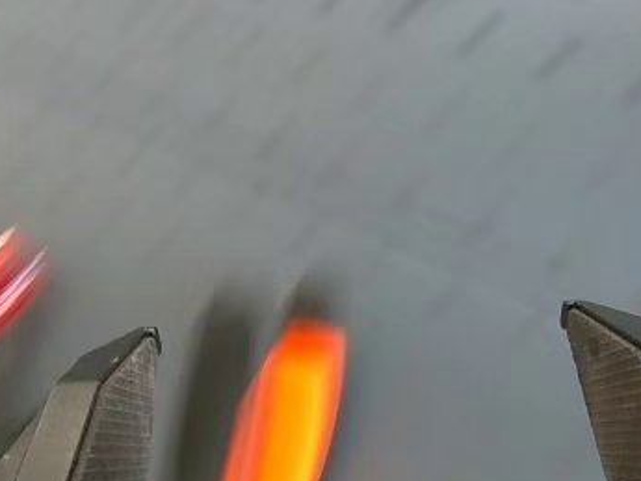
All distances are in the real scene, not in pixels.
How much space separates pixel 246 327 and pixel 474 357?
0.084m

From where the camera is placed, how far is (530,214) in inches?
8.94

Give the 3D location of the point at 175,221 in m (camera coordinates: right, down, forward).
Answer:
(-0.056, -0.007, 0.287)

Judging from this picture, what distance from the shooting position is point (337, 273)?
253mm

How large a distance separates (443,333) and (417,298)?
0.58 inches

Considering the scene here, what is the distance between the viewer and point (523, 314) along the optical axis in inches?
8.78

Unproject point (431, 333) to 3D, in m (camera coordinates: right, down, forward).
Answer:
(0.036, 0.030, 0.234)

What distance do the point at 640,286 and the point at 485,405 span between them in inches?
2.25

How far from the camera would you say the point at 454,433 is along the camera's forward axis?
0.225m

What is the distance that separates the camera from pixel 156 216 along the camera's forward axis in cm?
29.1

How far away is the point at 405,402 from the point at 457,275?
0.044m

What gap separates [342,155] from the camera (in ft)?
0.856

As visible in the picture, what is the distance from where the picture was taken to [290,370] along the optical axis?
22.9 cm

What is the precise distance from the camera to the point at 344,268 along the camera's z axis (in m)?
0.252

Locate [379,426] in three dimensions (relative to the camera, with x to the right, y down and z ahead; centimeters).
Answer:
(2.0, 6.1, 23.5)

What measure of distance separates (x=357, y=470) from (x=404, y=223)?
0.273ft

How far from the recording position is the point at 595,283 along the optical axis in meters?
0.215
